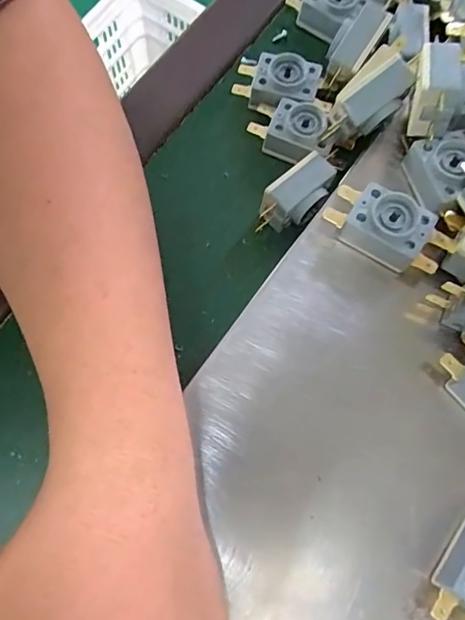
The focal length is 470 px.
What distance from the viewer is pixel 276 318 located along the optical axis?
0.227m

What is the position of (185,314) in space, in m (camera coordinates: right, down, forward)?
(-0.026, 0.002, 0.249)

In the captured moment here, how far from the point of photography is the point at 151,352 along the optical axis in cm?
18.3

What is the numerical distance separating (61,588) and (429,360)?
0.612ft

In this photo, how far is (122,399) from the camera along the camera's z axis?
161 mm

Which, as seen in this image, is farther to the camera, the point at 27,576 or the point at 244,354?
the point at 244,354

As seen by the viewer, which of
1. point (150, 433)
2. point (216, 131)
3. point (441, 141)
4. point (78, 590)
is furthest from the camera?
point (216, 131)

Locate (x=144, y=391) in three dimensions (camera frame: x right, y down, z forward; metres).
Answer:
(-0.033, 0.030, 0.170)

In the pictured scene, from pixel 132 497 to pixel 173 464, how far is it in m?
0.023

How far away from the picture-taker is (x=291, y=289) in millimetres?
232

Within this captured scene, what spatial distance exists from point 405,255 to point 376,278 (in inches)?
0.85

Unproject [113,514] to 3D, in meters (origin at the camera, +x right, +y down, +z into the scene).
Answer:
(-0.038, 0.065, 0.144)

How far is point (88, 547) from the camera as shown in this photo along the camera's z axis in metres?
0.137

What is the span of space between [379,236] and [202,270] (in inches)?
3.71

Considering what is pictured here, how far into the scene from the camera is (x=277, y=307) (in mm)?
229

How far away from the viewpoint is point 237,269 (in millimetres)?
260

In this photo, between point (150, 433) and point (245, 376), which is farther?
point (245, 376)

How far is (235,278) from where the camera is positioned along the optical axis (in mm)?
258

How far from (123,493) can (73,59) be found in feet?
0.639

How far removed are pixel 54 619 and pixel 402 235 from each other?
0.657 feet

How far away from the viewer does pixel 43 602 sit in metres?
0.131

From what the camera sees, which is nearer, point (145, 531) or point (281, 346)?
point (145, 531)

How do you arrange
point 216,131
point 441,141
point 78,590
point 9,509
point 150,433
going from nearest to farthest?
point 78,590 → point 150,433 → point 9,509 → point 441,141 → point 216,131
